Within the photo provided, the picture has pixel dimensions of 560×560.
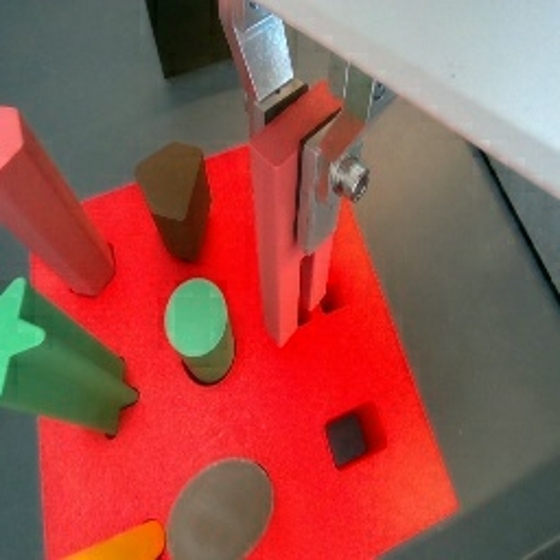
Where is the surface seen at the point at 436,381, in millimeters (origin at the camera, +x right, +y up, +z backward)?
(130, -59, -271)

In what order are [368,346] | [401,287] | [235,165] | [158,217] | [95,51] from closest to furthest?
[158,217] < [368,346] < [235,165] < [401,287] < [95,51]

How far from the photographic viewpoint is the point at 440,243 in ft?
1.01

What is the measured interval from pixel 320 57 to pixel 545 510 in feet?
1.19

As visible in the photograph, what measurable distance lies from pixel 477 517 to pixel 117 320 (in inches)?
10.77

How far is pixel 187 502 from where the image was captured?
10.8 cm

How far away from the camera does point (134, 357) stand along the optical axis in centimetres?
22.2

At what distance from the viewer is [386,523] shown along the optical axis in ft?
0.65

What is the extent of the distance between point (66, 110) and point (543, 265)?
464 mm

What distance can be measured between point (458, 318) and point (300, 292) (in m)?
0.17

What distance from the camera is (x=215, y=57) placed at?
0.36m

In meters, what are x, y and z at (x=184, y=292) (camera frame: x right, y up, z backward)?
(-0.047, -0.004, -0.183)

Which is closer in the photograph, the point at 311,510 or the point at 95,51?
the point at 311,510

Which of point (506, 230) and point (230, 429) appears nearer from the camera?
point (230, 429)

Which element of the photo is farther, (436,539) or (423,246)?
(423,246)

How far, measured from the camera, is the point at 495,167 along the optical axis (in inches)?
12.88

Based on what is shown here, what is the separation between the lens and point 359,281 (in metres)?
0.24

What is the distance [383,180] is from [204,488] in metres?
0.28

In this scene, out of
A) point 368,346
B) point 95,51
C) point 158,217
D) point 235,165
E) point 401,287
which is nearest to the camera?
point 158,217

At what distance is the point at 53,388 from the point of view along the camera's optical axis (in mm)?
142

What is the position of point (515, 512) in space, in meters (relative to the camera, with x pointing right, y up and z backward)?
(0.174, -0.125, -0.244)

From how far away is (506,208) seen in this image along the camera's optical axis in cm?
32.1

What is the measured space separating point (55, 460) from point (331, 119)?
0.692 ft
